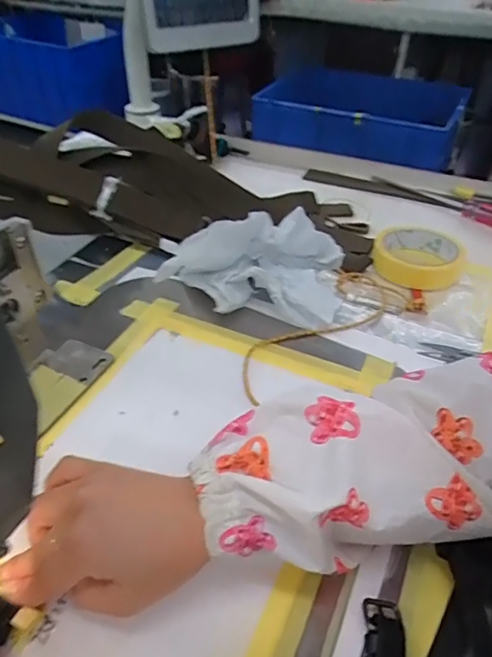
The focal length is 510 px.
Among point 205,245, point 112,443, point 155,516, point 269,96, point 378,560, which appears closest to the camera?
point 155,516

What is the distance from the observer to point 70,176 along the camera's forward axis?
555 millimetres

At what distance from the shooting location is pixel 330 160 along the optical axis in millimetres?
747

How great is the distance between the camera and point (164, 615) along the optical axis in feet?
0.942

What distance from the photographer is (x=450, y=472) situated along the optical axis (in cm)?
26.7

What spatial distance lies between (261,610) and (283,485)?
3.17 inches

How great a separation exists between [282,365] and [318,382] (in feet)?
0.111

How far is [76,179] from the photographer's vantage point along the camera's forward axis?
55.5 centimetres

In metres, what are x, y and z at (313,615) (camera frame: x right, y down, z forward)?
(0.038, 0.161, 0.286)

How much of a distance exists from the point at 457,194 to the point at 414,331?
0.319 metres

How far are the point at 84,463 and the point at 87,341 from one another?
0.162 meters

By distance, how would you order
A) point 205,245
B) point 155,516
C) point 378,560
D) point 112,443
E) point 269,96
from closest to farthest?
1. point 155,516
2. point 378,560
3. point 112,443
4. point 205,245
5. point 269,96

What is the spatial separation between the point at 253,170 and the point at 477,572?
0.632 metres

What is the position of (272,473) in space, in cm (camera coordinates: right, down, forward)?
(1.4, 7.8, 27.3)

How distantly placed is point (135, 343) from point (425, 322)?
0.276 m

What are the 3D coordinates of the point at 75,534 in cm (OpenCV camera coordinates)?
(-8.4, 10.1, 25.0)

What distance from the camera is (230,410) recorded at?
1.292 feet

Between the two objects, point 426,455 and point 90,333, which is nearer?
point 426,455

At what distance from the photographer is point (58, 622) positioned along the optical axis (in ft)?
0.930

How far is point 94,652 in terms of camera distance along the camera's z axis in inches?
10.77

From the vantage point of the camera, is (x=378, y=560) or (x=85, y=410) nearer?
(x=378, y=560)

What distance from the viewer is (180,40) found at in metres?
0.575
